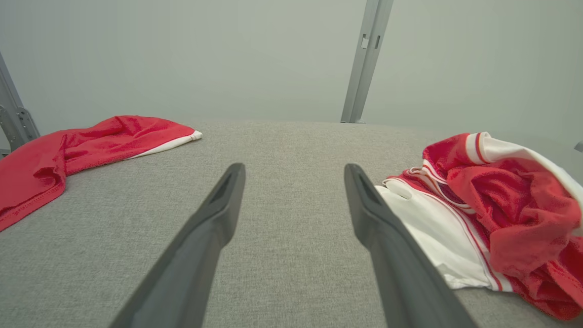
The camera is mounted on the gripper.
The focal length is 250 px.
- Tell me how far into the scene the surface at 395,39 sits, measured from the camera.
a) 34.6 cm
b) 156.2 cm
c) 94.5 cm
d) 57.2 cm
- d
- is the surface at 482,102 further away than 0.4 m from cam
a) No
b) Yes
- b
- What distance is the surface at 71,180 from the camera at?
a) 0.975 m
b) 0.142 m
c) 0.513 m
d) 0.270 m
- d
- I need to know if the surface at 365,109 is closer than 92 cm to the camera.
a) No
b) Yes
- b
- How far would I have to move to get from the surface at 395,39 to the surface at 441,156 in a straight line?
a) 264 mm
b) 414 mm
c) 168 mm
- b
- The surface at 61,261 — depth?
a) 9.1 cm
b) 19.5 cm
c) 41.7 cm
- b
